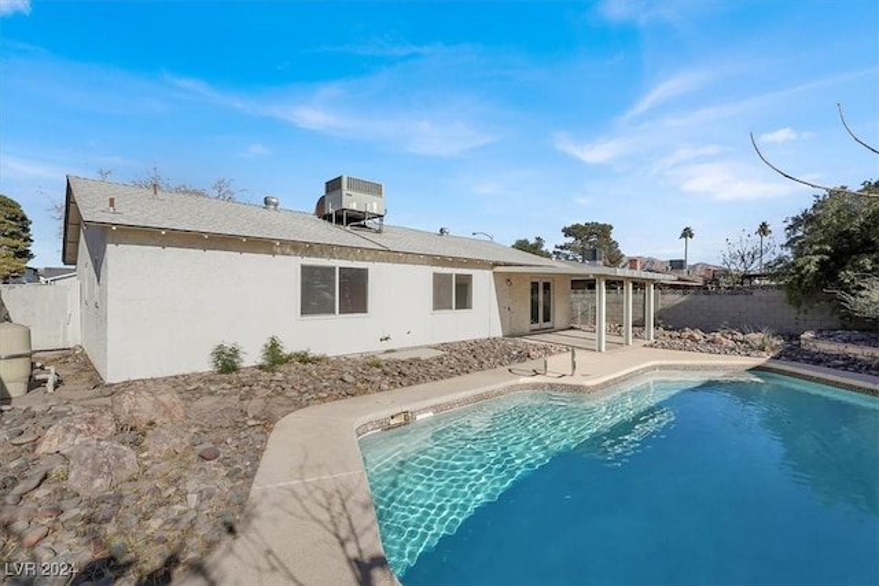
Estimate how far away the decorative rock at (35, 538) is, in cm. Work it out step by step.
Edges: (22, 544), (48, 527)
Physical span ≈ 25.6 cm
Span in the image = √((48 − 22)² + (544 − 527)²) = 31 px
Focal length ≈ 420 px
Depth = focal length × physical span ÷ span in the image = 420 × 25.6 ÷ 31 = 346.8 cm
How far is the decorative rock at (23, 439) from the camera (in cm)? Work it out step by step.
Edges: (11, 441), (39, 437)
Physical span ≈ 34.0 cm
Span in the image = √((39 − 11)² + (441 − 437)²) = 28 px
Depth = focal length × physical span ÷ span in the image = 420 × 34.0 ÷ 28 = 510.0 cm
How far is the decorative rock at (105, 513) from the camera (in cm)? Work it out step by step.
Edges: (92, 513), (116, 513)
Physical span ≈ 21.7 cm
Span in the image = 116 − 92 = 24 px
Depth = focal length × physical span ÷ span in the image = 420 × 21.7 ÷ 24 = 379.8 cm
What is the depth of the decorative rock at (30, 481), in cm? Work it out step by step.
Edges: (12, 494), (46, 469)
Physical span ≈ 41.4 cm
Span in the image = √((46 − 12)² + (494 − 469)²) = 42 px
Depth = focal length × physical span ÷ span in the image = 420 × 41.4 ÷ 42 = 414.0 cm
